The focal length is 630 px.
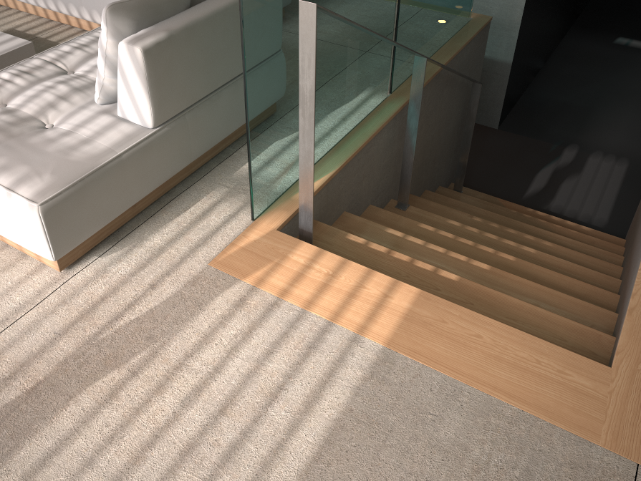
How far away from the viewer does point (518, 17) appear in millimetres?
5512

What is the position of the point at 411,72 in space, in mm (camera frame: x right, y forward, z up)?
(557, 3815, 1026)

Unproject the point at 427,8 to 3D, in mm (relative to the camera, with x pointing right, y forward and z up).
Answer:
(633, 3669, 1370)

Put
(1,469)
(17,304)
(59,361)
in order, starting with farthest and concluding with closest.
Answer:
(17,304), (59,361), (1,469)

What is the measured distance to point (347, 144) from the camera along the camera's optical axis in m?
3.21

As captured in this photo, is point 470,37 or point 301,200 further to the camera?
point 470,37

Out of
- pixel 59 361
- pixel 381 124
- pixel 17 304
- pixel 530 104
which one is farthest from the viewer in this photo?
pixel 530 104

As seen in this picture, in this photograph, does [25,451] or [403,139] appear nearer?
[25,451]

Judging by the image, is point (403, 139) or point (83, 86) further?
point (403, 139)

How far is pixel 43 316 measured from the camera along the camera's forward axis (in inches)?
90.7

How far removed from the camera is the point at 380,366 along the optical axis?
2174 millimetres

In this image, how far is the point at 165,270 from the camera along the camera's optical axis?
8.18ft

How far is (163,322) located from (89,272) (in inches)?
16.6

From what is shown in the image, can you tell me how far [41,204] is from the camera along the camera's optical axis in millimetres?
2205

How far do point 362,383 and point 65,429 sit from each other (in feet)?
3.07

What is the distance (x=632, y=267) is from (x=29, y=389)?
2.62 metres

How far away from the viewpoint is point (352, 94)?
10.4 ft

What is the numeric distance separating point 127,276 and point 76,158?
0.50 metres

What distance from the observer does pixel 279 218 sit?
2755 millimetres

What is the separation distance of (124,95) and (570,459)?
2.06 meters

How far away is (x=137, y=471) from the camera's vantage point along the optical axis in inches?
73.7

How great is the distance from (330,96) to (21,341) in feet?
5.50

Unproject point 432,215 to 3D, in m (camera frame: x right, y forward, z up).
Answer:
(0.68, 3.87, 0.16)
